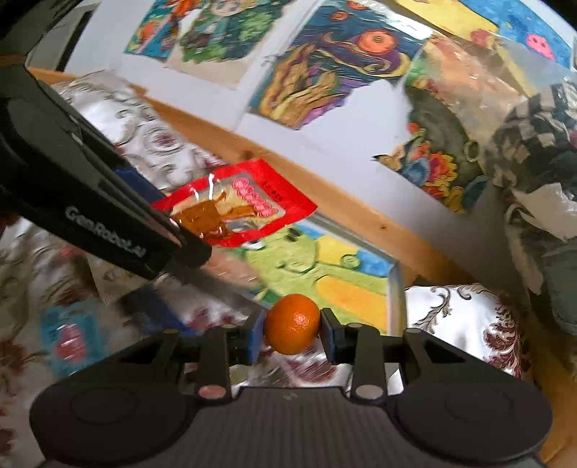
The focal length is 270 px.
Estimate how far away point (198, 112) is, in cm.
55.1
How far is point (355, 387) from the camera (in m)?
0.059
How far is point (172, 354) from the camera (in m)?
0.071
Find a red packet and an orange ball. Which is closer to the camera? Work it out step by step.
Red packet: at (243, 202), depth ≈ 19.1 cm
Orange ball: at (293, 320), depth ≈ 13.0 cm
Compare the depths: 13.0 < 19.1
Closer: orange ball
